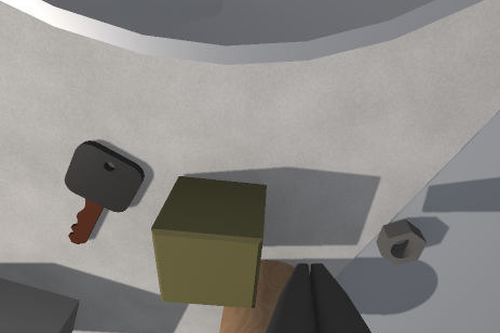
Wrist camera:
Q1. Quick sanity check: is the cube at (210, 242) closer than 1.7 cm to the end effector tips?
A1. No

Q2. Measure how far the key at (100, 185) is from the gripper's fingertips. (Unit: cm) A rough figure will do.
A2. Approximately 8 cm.

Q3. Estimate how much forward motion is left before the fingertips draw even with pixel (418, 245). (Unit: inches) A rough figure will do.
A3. That'd be 1 in.

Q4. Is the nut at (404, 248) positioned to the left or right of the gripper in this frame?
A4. Right for the nut at (404, 248).

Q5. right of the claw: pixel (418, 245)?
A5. Yes

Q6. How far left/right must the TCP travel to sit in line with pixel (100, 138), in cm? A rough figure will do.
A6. My estimate is 7 cm left.

